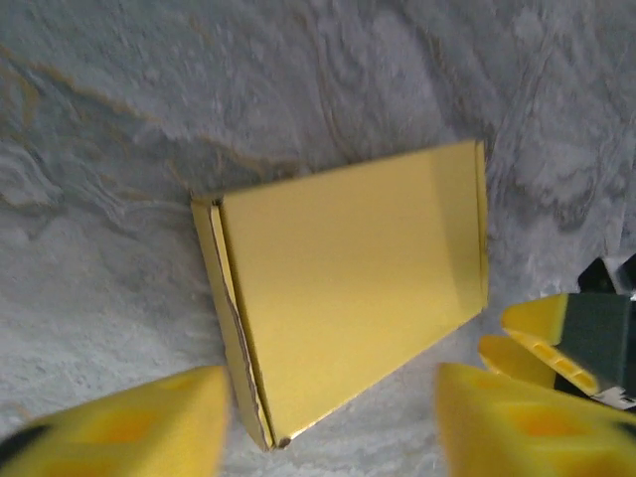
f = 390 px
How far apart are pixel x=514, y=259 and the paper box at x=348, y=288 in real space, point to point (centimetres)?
Roughly 25.5 cm
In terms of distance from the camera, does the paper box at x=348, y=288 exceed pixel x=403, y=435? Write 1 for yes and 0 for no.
0
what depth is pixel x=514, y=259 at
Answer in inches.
Roughly 15.6 in
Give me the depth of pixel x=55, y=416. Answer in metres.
Roughly 0.067 m
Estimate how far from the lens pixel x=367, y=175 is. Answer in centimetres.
Roughly 21.4 cm
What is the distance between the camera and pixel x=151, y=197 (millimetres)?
Roughly 182 mm
